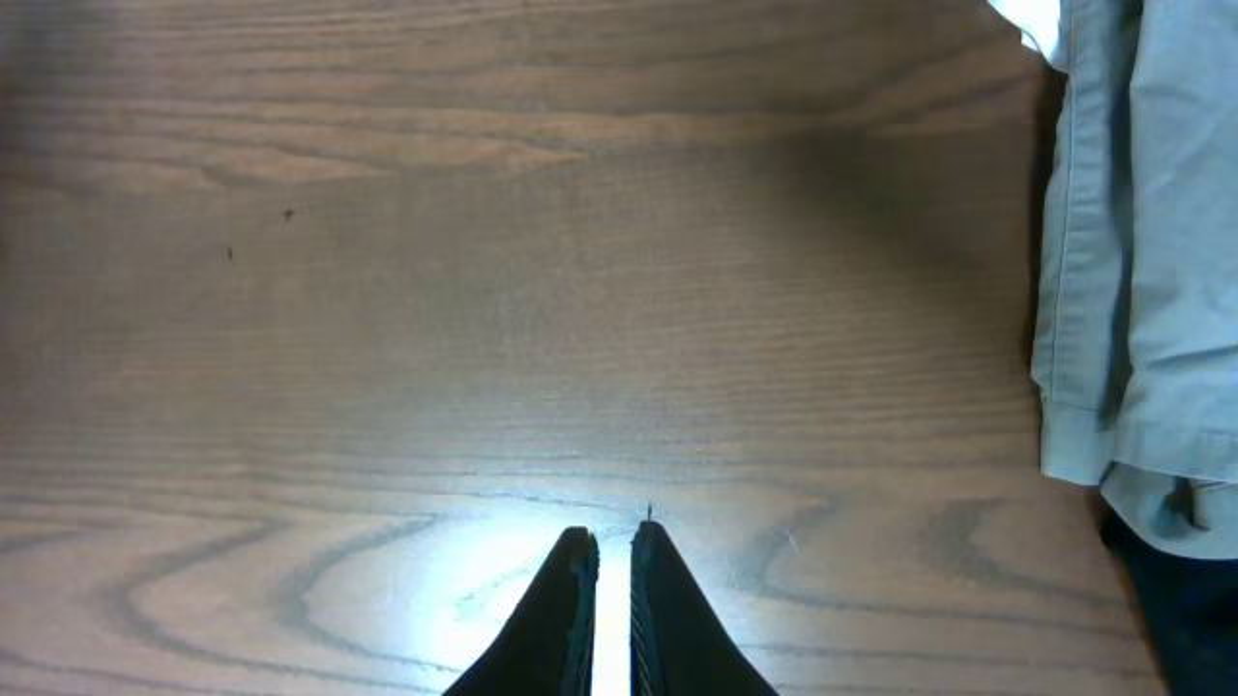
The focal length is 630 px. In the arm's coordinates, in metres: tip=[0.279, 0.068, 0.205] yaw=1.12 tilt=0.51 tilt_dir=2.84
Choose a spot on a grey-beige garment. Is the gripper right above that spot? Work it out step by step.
Grey-beige garment: at (1136, 321)
Where the gripper would land: (650, 451)
Gap right in the picture: about 0.198 m
Gap up in the picture: about 0.058 m
Picture right, in the arm's axes = (cos(yaw), sin(yaw)) = (cos(1.12), sin(1.12)) = (0.436, 0.900)
Picture up, in the arm's axes = (-sin(yaw), cos(yaw)) = (-0.900, 0.436)
Move = gap right * picture right + gap up * picture up = 0.198 * (0.436, 0.900) + 0.058 * (-0.900, 0.436) = (0.034, 0.203) m
Target = tip + move = (0.279, 0.068) + (0.034, 0.203) = (0.313, 0.271) m
Length of the move = sqrt(0.034^2 + 0.203^2) = 0.206 m
Lined up (within 0.02 m)? 0.206 >= 0.02, so no
